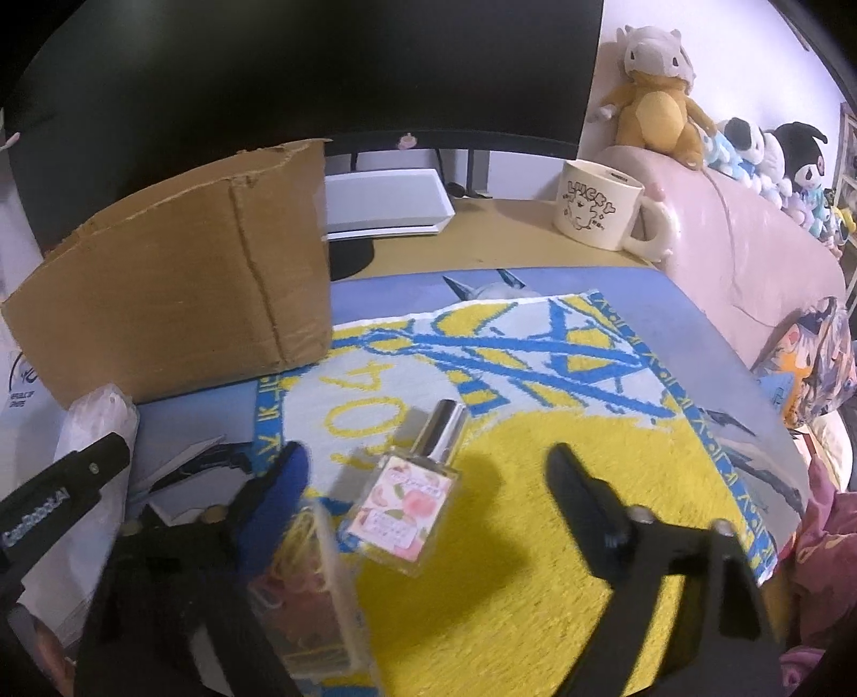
Question: Judging by the image, how wide do you think the small perfume bottle @ column 403, row 504 is (metres)? Answer in JSON.
Answer: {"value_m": 0.029}

Question: What's the straight distance from the small perfume bottle @ column 403, row 504 over to the cream mug @ column 599, row 201 (metres)? Answer in JSON.
Answer: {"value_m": 0.323}

